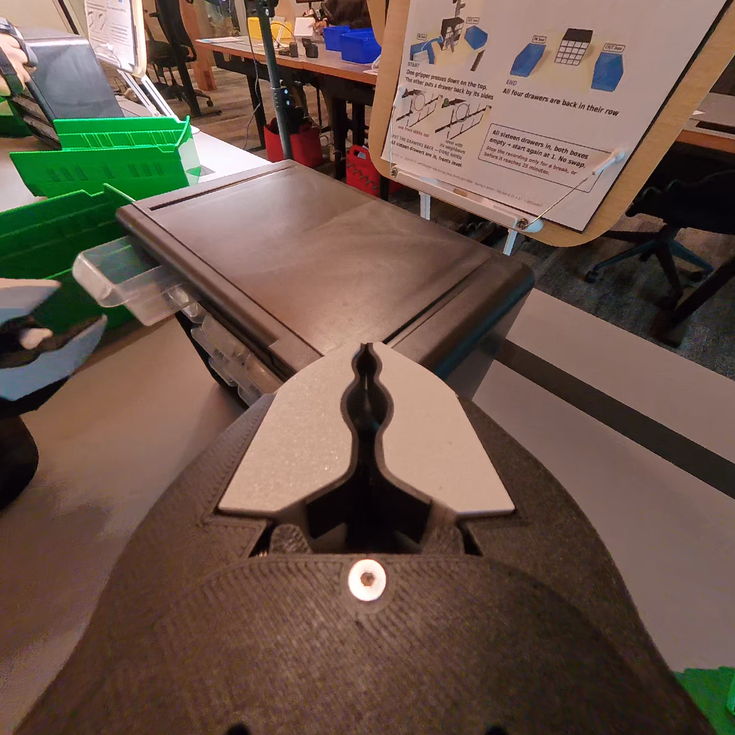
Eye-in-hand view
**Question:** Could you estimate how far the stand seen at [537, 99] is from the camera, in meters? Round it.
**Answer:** It's about 0.30 meters away.

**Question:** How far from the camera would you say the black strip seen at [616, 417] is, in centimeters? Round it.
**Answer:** Approximately 38 centimeters.

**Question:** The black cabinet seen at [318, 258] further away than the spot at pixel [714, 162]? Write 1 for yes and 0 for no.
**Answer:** 0

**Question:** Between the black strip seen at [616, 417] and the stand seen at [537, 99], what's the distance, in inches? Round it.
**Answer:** It's about 14 inches.

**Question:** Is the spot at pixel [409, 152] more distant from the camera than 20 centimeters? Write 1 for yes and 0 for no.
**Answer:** 1

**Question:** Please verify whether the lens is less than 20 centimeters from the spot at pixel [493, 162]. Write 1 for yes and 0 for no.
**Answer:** 0

